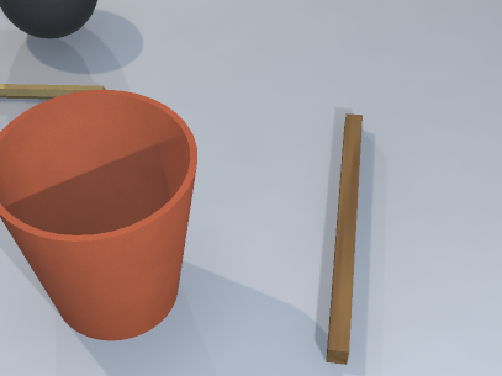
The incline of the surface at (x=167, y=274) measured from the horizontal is 81 deg.
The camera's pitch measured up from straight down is 44 deg.
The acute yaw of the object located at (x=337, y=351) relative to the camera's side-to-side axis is 83 deg.
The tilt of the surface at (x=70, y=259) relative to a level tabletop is 82 deg.
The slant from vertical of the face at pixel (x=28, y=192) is 9 deg.
